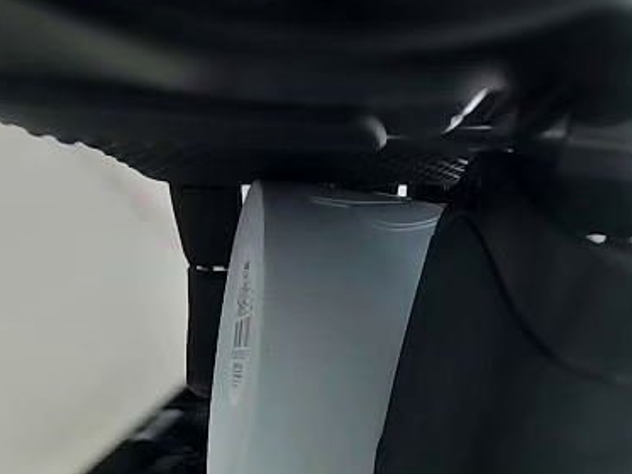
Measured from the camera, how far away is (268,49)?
54mm

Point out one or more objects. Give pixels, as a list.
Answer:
- cup (310, 352)

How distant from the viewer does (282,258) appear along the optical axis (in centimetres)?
9.1

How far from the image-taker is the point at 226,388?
0.359 ft

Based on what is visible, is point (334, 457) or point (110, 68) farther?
point (334, 457)

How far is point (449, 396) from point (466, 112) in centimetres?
3.8

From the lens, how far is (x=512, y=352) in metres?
0.06

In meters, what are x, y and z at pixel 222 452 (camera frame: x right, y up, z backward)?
(-0.018, -0.043, -0.101)

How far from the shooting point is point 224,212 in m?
0.13

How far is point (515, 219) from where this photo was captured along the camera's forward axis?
60 millimetres

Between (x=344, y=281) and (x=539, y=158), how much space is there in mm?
41

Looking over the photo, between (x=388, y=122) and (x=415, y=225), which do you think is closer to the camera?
(x=388, y=122)

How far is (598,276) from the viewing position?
0.176 feet

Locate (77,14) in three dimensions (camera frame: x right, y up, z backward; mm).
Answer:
(-22, 21, -51)

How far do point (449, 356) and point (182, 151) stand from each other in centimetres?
5.3

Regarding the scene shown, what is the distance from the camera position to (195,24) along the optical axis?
0.171 ft

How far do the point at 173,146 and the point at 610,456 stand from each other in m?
0.07
